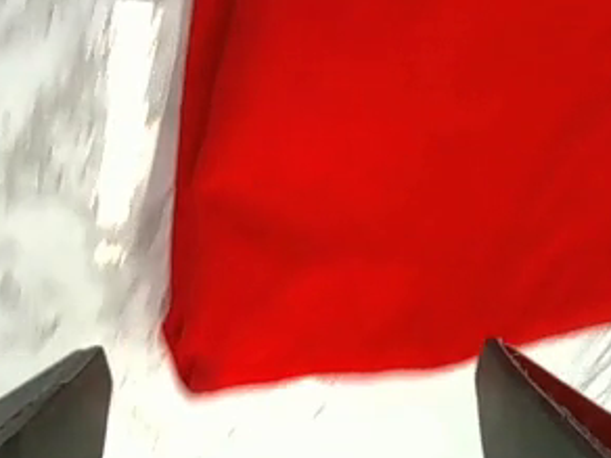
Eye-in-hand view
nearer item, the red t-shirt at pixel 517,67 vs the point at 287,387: The red t-shirt at pixel 517,67.
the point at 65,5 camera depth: 194 mm.
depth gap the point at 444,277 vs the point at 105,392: 142 mm.
